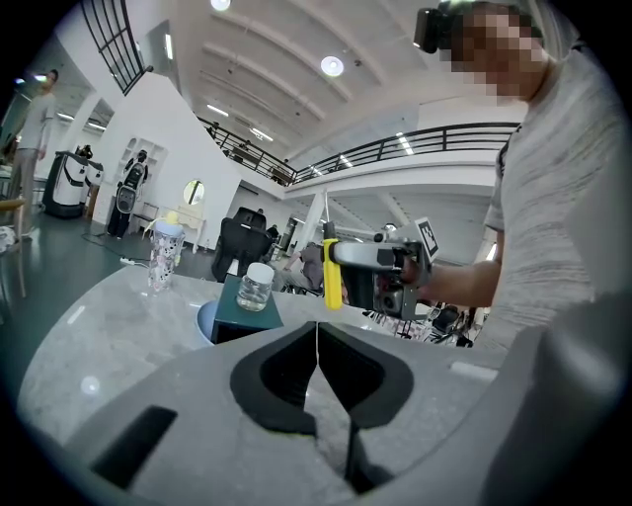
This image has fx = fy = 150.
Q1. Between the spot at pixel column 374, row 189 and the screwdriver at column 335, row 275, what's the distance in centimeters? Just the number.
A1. 278

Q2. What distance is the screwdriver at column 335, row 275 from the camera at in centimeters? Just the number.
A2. 17

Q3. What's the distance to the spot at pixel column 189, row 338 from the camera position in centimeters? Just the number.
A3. 24

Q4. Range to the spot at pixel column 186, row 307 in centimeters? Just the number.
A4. 33

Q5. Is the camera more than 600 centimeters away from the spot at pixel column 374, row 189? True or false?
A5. false

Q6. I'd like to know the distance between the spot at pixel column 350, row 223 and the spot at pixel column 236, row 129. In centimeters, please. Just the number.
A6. 547

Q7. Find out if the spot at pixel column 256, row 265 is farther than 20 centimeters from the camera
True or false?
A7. true

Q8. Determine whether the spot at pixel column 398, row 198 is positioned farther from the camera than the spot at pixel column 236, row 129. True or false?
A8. false

